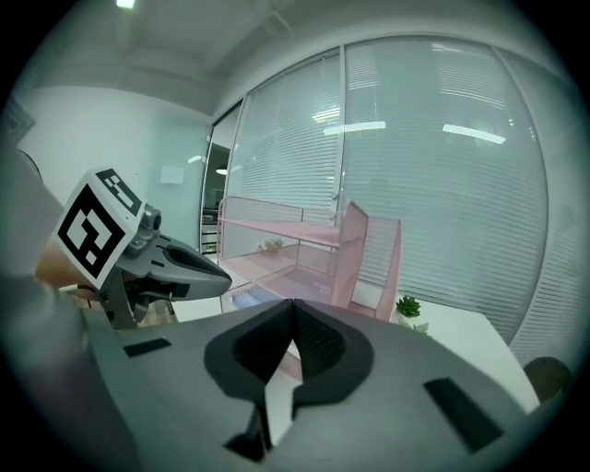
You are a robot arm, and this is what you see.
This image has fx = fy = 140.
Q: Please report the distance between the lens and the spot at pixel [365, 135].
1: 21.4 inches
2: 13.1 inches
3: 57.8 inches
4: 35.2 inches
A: 1
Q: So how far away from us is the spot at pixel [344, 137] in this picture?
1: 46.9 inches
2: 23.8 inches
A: 2
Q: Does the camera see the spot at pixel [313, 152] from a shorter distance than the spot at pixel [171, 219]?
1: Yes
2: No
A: 1
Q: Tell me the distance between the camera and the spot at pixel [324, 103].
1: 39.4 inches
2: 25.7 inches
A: 2
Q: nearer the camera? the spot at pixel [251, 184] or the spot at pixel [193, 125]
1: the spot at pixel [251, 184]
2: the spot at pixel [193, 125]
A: 1
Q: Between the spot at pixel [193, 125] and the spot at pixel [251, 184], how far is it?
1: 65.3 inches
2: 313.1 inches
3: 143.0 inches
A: 1
